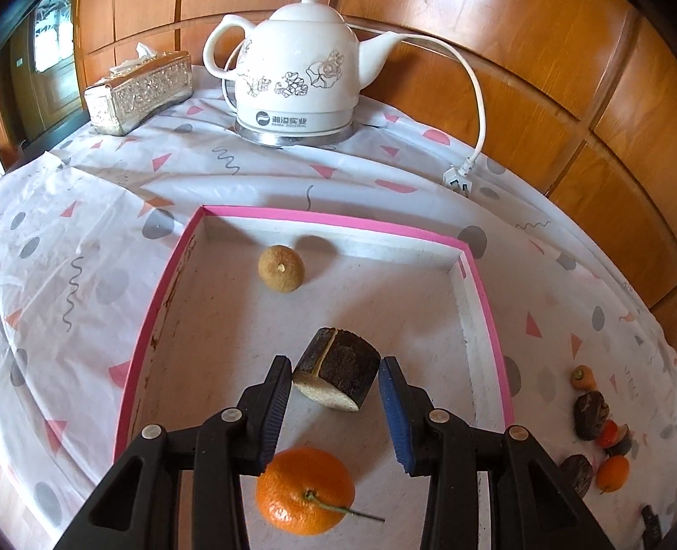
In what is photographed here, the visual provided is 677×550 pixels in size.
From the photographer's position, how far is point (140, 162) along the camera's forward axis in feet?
0.715

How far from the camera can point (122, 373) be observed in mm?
107

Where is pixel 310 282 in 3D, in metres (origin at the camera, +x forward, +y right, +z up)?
(0.161, -0.016, -0.005)

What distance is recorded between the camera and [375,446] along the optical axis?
112mm

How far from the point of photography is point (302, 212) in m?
0.163

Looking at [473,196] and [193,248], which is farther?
[473,196]

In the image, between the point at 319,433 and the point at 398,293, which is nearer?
the point at 319,433

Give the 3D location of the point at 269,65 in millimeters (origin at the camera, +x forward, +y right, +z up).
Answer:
(195, -63, 198)

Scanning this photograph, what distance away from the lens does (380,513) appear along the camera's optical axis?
91 millimetres

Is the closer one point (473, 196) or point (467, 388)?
point (467, 388)

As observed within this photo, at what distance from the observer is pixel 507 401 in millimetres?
111

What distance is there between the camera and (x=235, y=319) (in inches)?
5.45

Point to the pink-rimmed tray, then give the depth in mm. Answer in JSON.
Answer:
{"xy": [157, 319], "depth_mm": 109}

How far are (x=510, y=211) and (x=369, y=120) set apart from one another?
21.1cm

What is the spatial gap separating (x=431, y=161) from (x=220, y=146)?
0.239 metres

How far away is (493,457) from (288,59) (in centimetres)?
29.8

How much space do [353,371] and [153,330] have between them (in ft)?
0.307

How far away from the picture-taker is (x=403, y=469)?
0.106m

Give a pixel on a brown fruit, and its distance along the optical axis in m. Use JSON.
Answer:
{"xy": [280, 268], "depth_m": 0.140}

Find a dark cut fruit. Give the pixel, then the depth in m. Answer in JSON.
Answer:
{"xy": [336, 368], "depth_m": 0.102}
